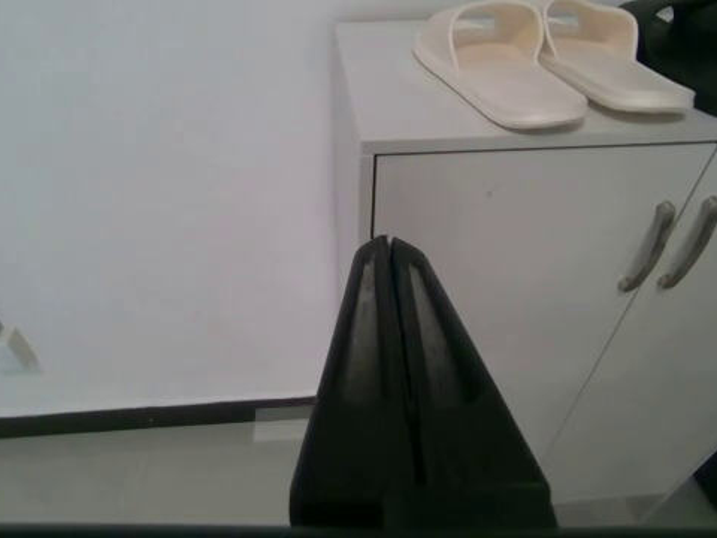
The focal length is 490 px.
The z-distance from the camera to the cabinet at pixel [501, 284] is 37.4 cm.
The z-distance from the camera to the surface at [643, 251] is 36.9 cm.
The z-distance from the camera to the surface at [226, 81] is 51.0 cm.
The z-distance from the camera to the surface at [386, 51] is 40.2 cm.
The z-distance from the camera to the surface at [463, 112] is 31.3 cm.
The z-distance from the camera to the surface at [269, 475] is 82.3 cm.
